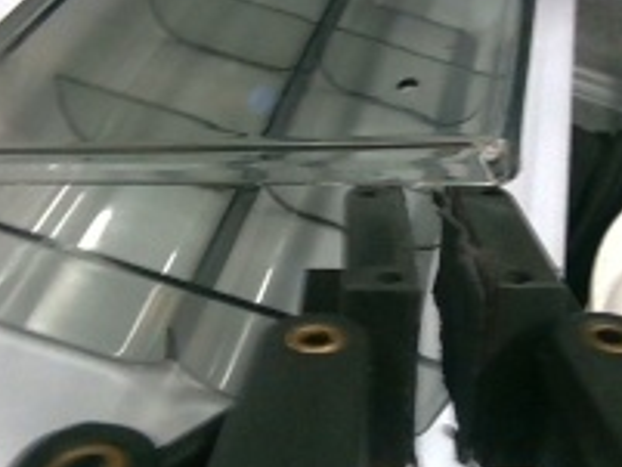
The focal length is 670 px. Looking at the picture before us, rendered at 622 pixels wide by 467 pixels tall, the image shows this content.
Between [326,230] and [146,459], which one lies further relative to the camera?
[326,230]

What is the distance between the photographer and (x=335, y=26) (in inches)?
10.16

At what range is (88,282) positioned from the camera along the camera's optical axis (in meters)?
0.140

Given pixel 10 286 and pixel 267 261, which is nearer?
pixel 10 286

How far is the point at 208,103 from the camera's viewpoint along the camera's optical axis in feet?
0.740

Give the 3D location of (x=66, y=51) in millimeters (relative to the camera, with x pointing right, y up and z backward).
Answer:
(-67, 51, -190)

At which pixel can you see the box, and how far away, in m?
(215, 38), 0.246 m

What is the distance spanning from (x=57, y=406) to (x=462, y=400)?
0.111 m

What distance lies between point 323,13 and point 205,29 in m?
0.047

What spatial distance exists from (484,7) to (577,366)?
229 millimetres

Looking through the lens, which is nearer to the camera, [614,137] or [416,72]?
[416,72]

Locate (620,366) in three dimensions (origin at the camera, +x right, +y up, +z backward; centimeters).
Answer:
(3.1, -1.3, -6.5)

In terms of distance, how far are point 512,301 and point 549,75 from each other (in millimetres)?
214

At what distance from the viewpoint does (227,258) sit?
0.189 m

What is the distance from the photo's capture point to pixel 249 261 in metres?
0.190

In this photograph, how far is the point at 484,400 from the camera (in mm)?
78

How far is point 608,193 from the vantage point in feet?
1.010

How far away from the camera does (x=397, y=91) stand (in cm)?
24.1
